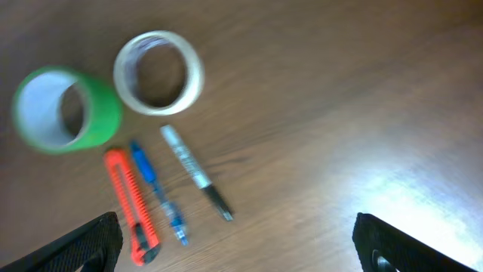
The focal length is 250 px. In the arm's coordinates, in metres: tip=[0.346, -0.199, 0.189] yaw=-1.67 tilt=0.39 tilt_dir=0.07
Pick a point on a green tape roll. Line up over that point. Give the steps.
Green tape roll: at (42, 88)
Going straight down, the gripper lands at: (251, 156)
Error right in the picture ≈ -0.232 m
Error up in the picture ≈ 0.077 m
Picture right, in the arm's axes = (cos(yaw), sin(yaw)) = (cos(-1.67), sin(-1.67)) = (-0.099, -0.995)
Picture up, in the arm's axes = (-sin(yaw), cos(yaw)) = (0.995, -0.099)
Move = error right × picture right + error up × picture up = -0.232 × (-0.099, -0.995) + 0.077 × (0.995, -0.099) = (0.100, 0.223) m
New position = tip + move = (0.346, -0.199) + (0.100, 0.223) = (0.446, 0.024) m
Length of the move = √(0.100² + 0.223²) = 0.244 m
Lined up before the move (within 0.02 m)? 0.244 ≥ 0.02, so no
